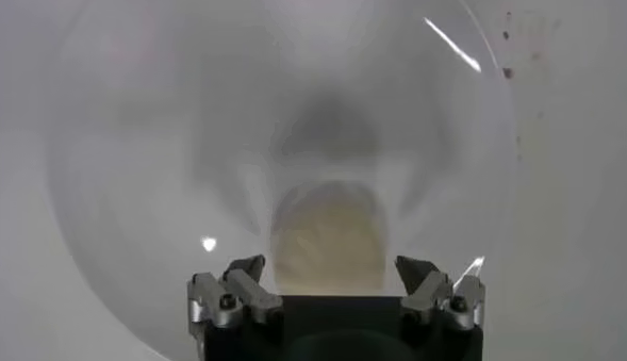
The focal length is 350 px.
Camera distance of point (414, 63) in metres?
0.259 meters
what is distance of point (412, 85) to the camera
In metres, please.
0.261 meters
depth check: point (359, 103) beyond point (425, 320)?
Yes
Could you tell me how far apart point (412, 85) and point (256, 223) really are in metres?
0.155 meters
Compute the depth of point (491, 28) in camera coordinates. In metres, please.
0.276 meters
